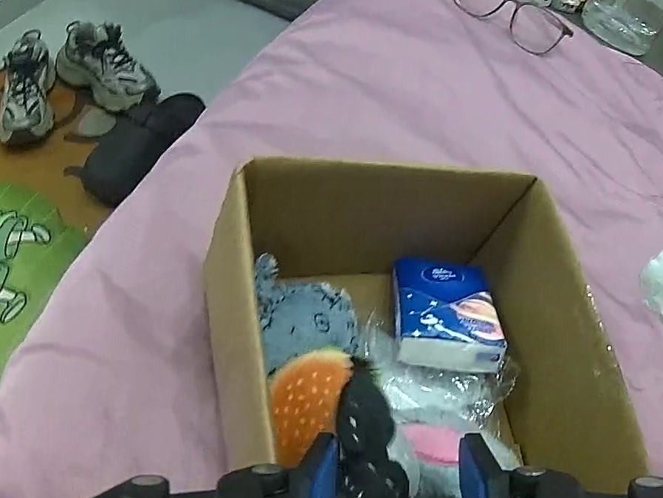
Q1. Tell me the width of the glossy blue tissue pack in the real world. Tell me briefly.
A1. About 5.3 cm, judging by the image.

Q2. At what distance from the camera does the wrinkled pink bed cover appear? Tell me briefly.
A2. Roughly 43.3 cm from the viewpoint.

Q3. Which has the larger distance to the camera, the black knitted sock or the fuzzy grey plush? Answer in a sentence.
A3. The fuzzy grey plush is the farther one.

